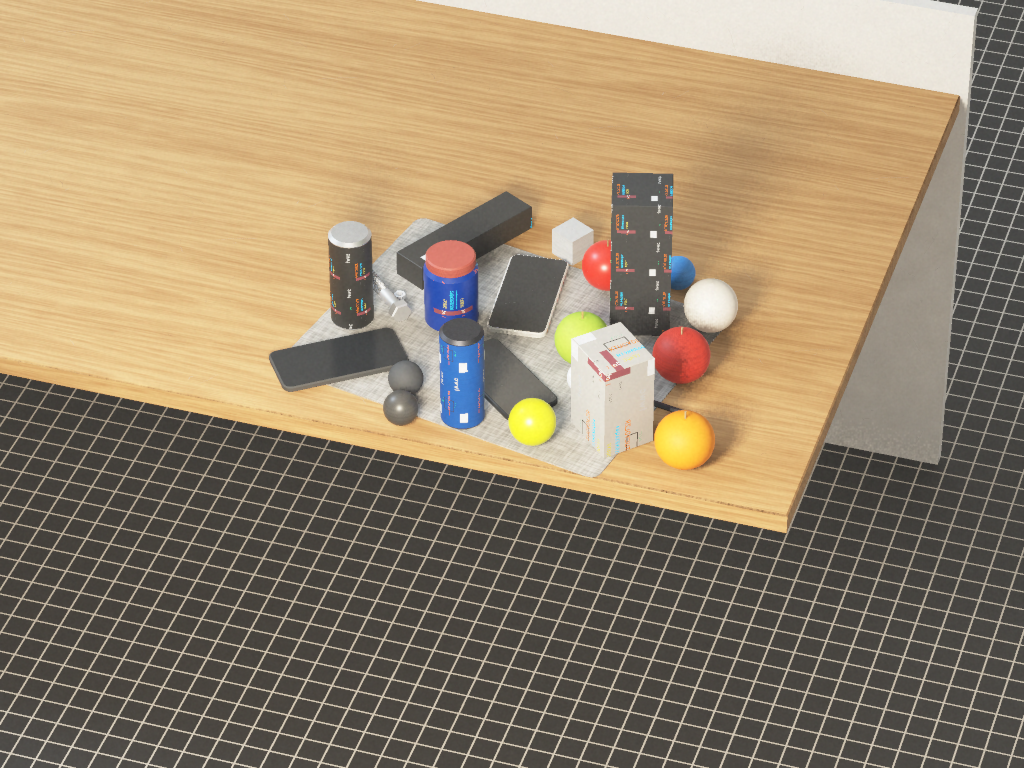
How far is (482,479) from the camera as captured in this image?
5.701m

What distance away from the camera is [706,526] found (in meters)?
5.620

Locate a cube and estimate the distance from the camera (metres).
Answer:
(571, 240), 5.016 metres

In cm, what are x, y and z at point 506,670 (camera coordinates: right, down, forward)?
(-0.7, 38.6, 538.8)

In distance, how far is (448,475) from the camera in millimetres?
5709

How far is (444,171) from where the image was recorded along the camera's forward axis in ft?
17.049

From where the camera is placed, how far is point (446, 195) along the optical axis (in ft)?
16.913

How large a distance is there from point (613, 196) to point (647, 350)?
0.224 meters

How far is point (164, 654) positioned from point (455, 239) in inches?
30.91

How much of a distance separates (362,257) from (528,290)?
0.237 meters

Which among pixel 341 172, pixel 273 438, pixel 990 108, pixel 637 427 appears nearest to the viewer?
pixel 637 427

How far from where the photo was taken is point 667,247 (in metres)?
4.835

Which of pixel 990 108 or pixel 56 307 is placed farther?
pixel 990 108

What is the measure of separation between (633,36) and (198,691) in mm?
1062

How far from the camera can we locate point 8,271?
5.031m

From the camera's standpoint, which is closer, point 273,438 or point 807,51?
point 807,51

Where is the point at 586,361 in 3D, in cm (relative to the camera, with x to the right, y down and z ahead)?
(8.7, -2.6, 469.3)

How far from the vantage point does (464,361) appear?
471.0cm
